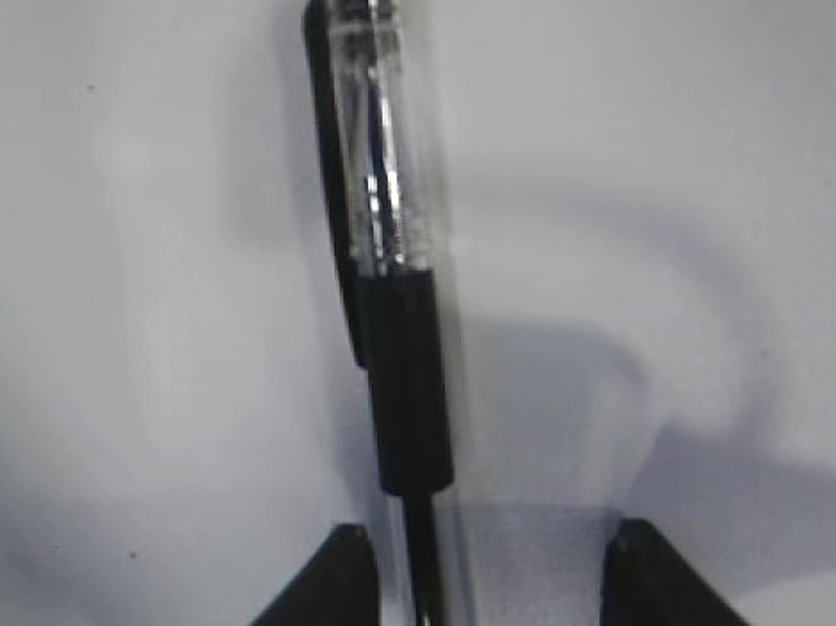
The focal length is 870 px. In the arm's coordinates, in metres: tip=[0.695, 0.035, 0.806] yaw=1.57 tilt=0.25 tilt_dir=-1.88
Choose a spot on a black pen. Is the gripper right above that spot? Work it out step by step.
Black pen: pixel (372, 189)
Where the gripper would land: (491, 531)
Gap right in the image ~ -0.015 m
Gap up in the image ~ 0.048 m
Image right, in the arm's axes = (cos(yaw), sin(yaw)) = (cos(1.57), sin(1.57)) = (0.001, 1.000)
Image up, in the arm's axes = (-sin(yaw), cos(yaw)) = (-1.000, 0.001)
Move = gap right * image right + gap up * image up = -0.015 * (0.001, 1.000) + 0.048 * (-1.000, 0.001) = (-0.048, -0.015) m
New position = tip + move = (0.695, 0.035) + (-0.048, -0.015) = (0.647, 0.020) m
Length of the move = sqrt((-0.048)**2 + (-0.015)**2) = 0.050 m
Lined up (within 0.02 m)? 0.050 >= 0.02, so no
